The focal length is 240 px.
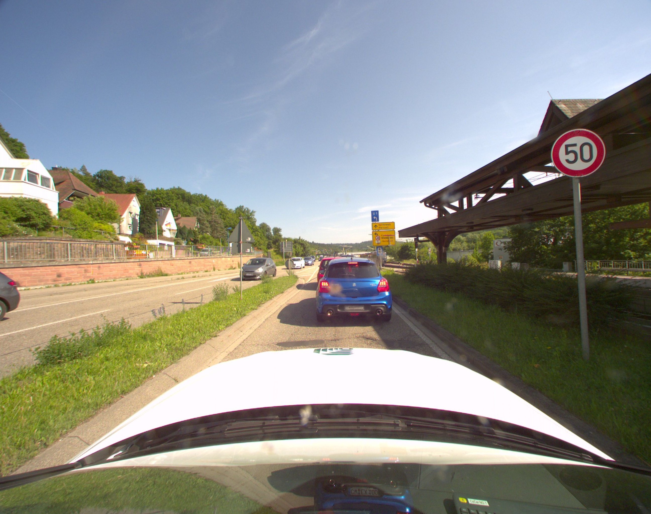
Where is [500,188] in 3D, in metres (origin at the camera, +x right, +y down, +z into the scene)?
(6.21, -2.43, 8.90)

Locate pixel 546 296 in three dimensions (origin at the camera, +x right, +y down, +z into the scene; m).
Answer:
(3.93, 0.72, 4.41)

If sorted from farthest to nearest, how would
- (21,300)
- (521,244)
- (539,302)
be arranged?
1. (521,244)
2. (21,300)
3. (539,302)

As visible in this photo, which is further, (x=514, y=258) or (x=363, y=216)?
(x=514, y=258)

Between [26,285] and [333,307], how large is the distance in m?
8.34

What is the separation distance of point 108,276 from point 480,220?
2035cm

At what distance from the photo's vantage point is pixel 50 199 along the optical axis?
24.6m

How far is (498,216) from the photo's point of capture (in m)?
7.77

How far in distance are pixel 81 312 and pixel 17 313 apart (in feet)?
3.82

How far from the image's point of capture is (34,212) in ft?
55.9

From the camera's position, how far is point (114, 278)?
15481 mm

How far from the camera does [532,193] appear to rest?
568cm

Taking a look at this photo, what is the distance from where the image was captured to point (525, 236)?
100ft

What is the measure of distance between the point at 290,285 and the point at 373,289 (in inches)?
257

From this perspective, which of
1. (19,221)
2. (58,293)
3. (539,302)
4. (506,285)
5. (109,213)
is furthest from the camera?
(109,213)

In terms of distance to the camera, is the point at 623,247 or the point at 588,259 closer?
the point at 623,247

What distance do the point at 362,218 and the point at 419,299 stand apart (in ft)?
42.9

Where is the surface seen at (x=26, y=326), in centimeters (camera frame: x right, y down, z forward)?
(-710, 164, 569)

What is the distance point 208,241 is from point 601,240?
235 ft

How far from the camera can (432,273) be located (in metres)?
9.28

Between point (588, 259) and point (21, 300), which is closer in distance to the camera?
point (21, 300)

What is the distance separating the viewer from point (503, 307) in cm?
572

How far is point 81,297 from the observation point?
989 cm
